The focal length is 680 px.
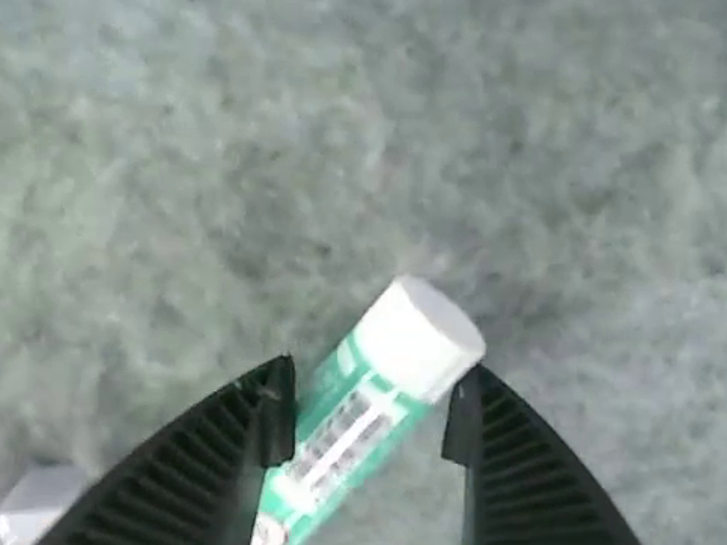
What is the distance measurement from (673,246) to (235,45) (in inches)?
3.34

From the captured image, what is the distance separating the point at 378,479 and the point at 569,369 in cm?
4.5

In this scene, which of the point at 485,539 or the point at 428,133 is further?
the point at 428,133

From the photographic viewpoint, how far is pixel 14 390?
14.1 cm

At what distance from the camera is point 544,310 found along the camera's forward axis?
12.5cm

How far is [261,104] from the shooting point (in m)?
0.123

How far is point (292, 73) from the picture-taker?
0.121 meters

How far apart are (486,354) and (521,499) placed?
0.038m

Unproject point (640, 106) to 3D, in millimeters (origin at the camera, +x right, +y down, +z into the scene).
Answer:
(46, -27, 113)

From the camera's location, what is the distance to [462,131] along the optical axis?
0.118 m

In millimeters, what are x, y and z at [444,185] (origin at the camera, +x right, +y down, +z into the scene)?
(14, -15, 121)

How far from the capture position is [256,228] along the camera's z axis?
127 millimetres

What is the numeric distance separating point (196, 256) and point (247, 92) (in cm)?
3.2

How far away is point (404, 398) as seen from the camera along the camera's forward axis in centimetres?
12.4

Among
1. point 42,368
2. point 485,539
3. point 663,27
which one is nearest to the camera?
point 485,539

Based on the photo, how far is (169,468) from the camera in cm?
9.9

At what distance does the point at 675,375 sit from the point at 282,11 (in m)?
0.097

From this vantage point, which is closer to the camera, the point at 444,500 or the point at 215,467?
the point at 215,467

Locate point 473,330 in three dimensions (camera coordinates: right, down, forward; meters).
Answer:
(0.020, 0.011, 0.125)

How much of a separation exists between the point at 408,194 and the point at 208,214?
0.124 ft

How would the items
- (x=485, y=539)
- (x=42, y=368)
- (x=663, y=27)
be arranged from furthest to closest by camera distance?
1. (x=42, y=368)
2. (x=663, y=27)
3. (x=485, y=539)

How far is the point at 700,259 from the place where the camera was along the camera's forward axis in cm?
12.0
